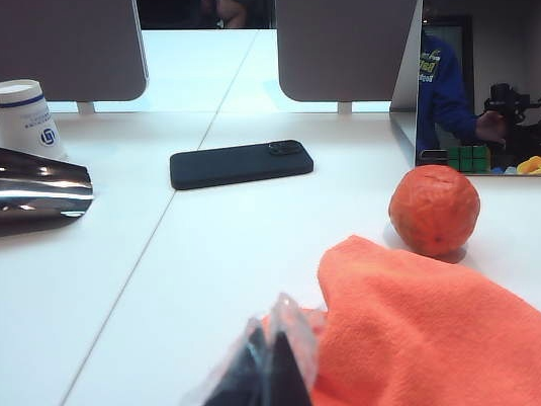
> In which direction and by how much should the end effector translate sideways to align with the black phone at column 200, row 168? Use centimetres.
left by 12.1
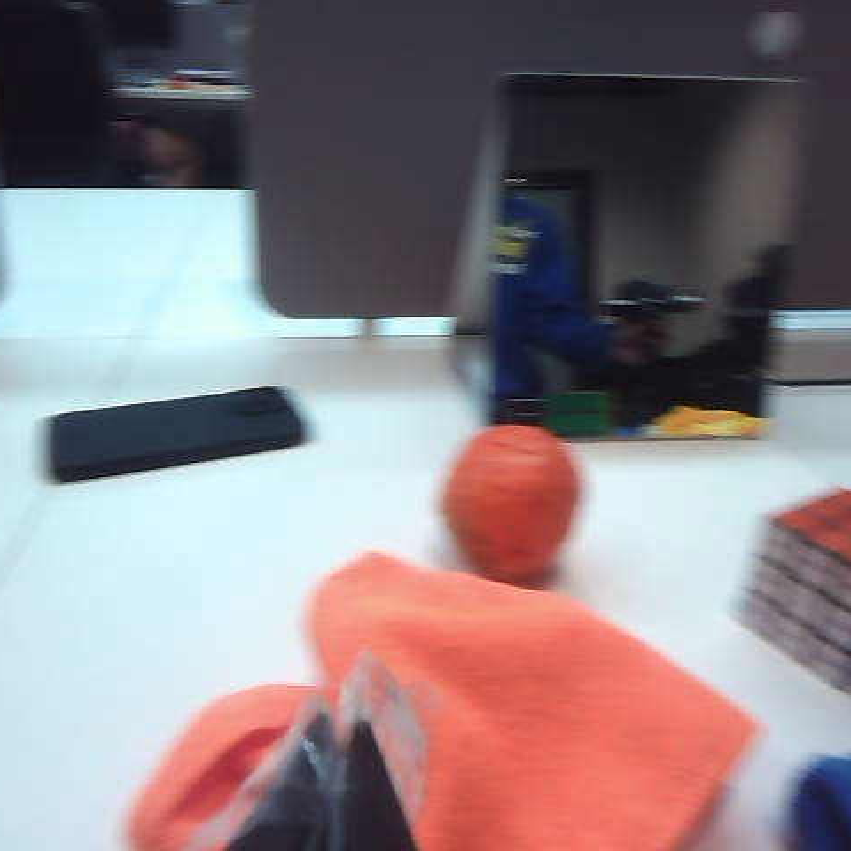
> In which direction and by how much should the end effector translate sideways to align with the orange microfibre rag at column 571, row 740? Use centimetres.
right by 6.0
